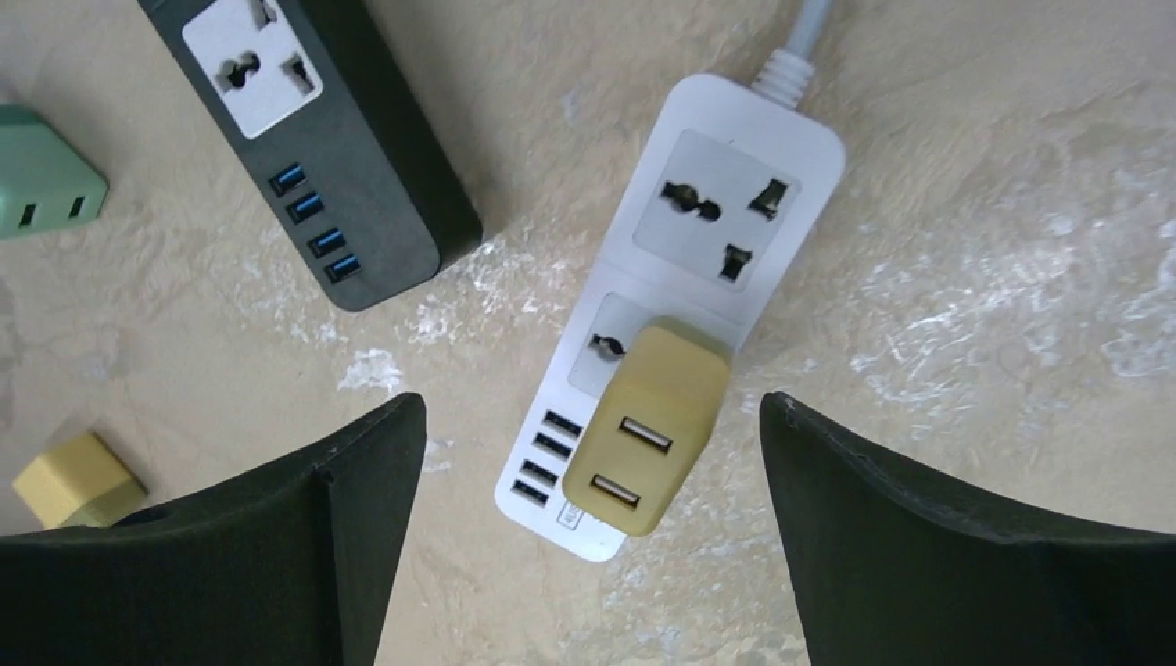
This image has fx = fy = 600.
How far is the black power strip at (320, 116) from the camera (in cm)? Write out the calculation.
Actual span ≈ 5.6 cm
Edge pixels: (244, 165), (397, 68)
Apparent span = √((397 - 244)² + (165 - 68)²) = 181 px
Depth = focal length × actual span / apparent span = 600 × 5.6 / 181 = 18.6 cm
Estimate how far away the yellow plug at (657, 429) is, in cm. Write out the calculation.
Actual span ≈ 2.7 cm
Edge pixels: (602, 398), (700, 453)
Apparent span = √((700 - 602)² + (453 - 398)²) = 112 px
Depth = focal length × actual span / apparent span = 600 × 2.7 / 112 = 14.5 cm
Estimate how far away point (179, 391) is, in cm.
27.9
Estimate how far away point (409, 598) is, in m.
0.288
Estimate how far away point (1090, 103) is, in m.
0.156
